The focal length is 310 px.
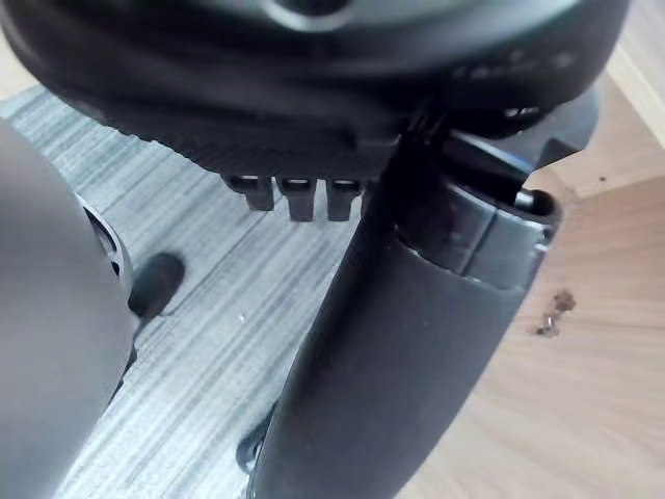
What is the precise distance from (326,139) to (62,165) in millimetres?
647

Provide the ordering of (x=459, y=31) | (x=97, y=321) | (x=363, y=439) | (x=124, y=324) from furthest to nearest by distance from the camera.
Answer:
(x=124, y=324) → (x=97, y=321) → (x=363, y=439) → (x=459, y=31)

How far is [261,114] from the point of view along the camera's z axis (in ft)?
0.16

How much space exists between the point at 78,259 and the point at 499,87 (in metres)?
0.15

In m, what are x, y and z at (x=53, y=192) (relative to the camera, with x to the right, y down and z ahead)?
(-0.113, -0.028, 0.120)

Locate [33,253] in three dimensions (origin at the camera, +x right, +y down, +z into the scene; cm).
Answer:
(-10.4, -0.4, 10.3)

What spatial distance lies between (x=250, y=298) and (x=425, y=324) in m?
0.56

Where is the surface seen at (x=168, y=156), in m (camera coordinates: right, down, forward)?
(-0.309, -0.193, 0.549)

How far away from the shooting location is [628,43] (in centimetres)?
23.5

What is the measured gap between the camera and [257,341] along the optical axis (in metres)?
0.57

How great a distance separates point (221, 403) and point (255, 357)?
0.09 meters

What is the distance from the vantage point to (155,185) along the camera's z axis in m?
0.54

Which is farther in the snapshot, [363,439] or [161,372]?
[161,372]

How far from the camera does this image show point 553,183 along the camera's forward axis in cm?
71.7

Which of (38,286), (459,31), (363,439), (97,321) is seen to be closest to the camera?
(459,31)

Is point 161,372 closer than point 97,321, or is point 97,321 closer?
point 97,321

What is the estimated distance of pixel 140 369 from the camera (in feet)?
1.68

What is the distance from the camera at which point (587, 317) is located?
1.701 feet

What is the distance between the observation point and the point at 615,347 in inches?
18.00

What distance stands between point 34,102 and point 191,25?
0.71 m

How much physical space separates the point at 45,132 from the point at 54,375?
23.61 inches

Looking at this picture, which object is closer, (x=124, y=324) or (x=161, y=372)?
(x=124, y=324)

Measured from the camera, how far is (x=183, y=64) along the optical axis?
0.04 m
